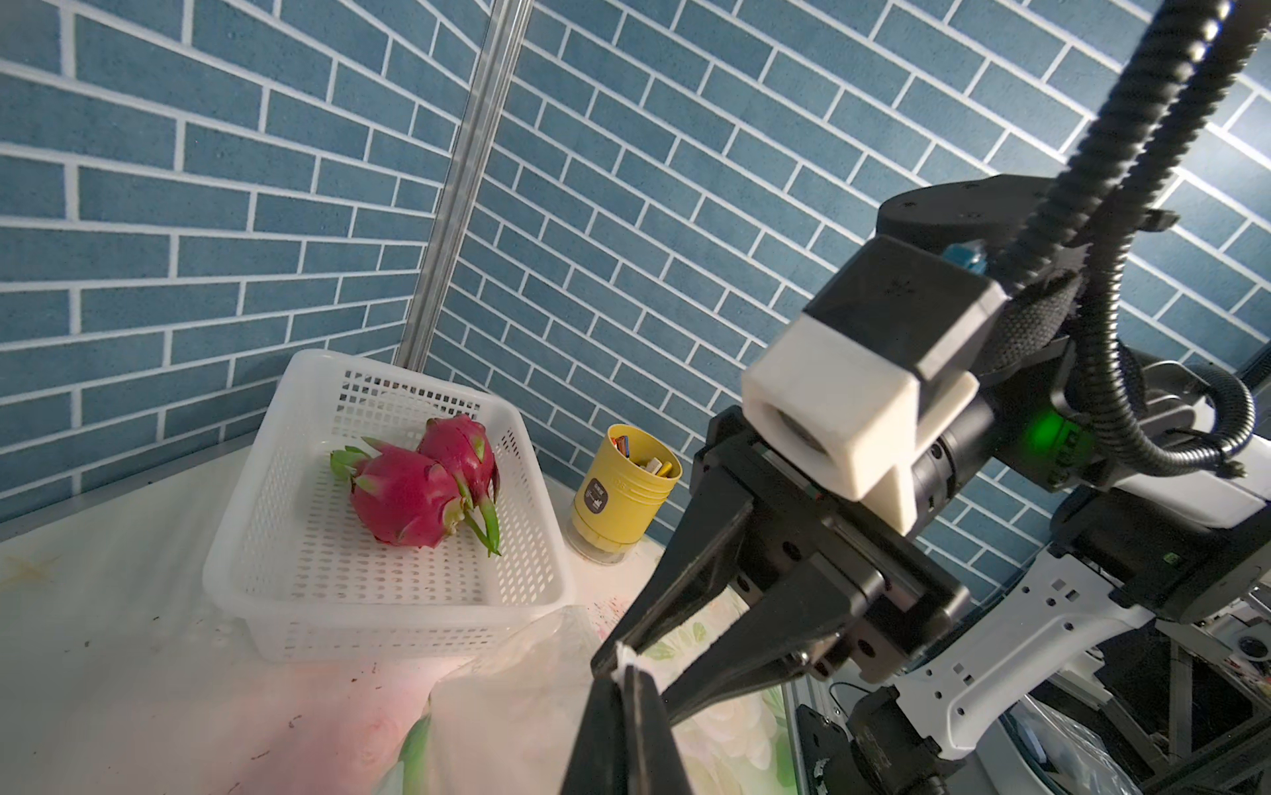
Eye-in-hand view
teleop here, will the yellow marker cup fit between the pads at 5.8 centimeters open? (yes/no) no
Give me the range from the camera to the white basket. 43.0 centimeters.
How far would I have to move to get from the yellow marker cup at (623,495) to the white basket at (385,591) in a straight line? Looks like 27.7 centimeters.
